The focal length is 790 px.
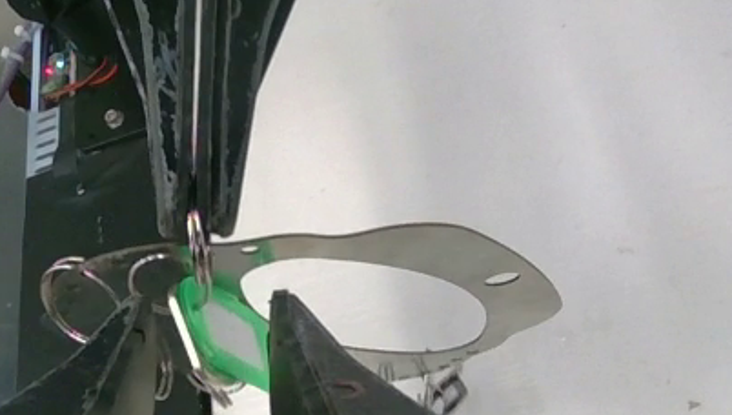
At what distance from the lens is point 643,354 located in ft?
1.293

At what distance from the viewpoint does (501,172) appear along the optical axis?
45.3 cm

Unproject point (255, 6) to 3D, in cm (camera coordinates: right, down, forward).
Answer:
(-1.9, -3.4, 13.3)

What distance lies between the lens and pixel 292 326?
125 mm

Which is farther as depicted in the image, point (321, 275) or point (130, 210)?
point (130, 210)

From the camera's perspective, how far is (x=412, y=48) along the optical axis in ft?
1.655

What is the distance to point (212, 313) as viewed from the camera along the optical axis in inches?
6.75

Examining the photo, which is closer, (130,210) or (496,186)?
(496,186)

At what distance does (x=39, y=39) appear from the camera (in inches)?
22.78

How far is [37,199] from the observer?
0.533 metres

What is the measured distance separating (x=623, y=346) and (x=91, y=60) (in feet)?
1.306

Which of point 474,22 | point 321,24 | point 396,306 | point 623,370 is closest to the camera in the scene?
point 623,370

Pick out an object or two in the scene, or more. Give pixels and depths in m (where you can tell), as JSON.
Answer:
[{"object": "small rings", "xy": [73, 293]}, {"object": "keyring", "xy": [199, 252]}, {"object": "green-headed key", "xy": [233, 332], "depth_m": 0.174}, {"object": "table", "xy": [720, 11], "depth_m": 0.461}]

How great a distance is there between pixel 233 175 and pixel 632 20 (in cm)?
38.0

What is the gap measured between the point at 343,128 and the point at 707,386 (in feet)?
0.776

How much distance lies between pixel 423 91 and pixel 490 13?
0.210 ft

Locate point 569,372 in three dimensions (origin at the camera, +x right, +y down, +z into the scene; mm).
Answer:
(94, 79, 398)

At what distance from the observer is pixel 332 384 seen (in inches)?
3.92
